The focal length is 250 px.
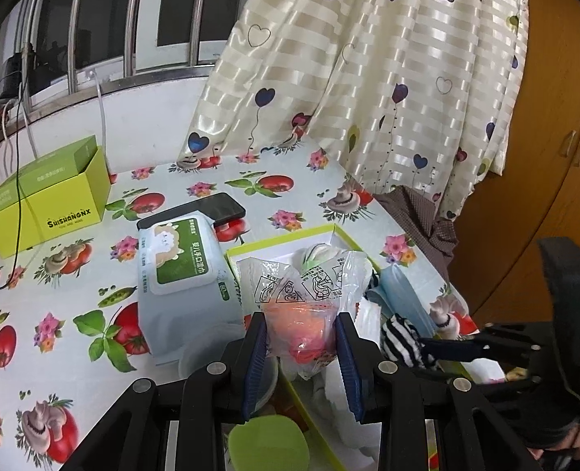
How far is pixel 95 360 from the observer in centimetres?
17.6

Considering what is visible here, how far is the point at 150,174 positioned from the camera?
1.563 ft

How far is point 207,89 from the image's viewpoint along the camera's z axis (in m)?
0.431

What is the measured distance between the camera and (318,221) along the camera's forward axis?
0.396 m

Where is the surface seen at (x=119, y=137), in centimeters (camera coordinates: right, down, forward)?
(-36.7, -22.0, 42.4)

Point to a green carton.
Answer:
(50, 202)

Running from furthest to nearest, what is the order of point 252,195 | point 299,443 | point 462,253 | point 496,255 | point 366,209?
point 462,253 → point 496,255 → point 252,195 → point 366,209 → point 299,443

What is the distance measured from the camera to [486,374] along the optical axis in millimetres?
196

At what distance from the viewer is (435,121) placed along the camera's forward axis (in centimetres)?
59.2

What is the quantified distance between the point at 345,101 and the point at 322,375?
1.923 feet

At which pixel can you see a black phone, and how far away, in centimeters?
(214, 210), 37.5 centimeters

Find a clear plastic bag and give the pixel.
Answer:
[304,284]

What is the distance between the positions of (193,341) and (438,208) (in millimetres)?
935

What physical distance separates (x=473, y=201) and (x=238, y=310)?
951mm

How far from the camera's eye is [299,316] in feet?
0.347

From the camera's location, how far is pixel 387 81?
0.459 meters

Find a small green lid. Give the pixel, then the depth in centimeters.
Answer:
(270, 448), 10.9 centimeters

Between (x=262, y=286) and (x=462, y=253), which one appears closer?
(x=262, y=286)

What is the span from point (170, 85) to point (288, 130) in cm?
28.8

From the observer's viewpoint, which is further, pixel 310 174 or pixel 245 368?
pixel 310 174

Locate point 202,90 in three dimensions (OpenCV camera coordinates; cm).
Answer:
(-18.2, -30.3, 43.9)

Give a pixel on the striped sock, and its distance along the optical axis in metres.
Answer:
(399, 337), 0.172 metres
